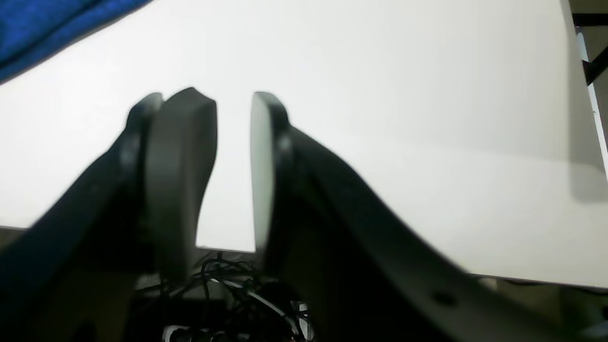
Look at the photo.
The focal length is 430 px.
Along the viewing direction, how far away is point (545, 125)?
Estimated at 367 mm.

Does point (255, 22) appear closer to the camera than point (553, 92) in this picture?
yes

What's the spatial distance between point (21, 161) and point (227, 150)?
Best guess: 96 mm.

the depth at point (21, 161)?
Estimated at 167 mm.

